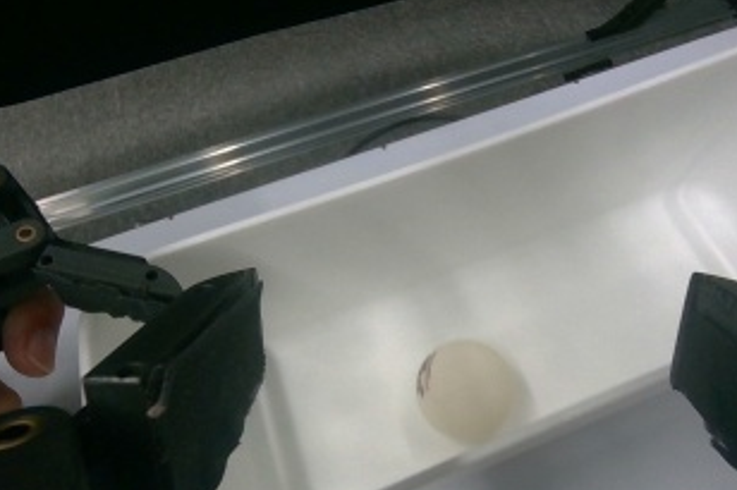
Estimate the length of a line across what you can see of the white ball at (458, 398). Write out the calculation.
Actual size ≈ 4.4 cm
Edges: (432, 424), (500, 357)
Size in the image = sqrt((500 - 432)^2 + (424 - 357)^2) = 95 px
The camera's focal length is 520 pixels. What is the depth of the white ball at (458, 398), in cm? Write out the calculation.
Distance = focal length * actual size / size in the image = 520 * 4.4 / 95 = 24.1 cm
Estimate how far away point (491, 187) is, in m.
0.204
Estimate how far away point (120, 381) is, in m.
0.060
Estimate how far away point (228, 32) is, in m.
1.144
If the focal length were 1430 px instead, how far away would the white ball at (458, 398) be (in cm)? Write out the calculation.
Distance = focal length * actual size / size in the image = 1430 * 4.4 / 95 = 66.2 cm
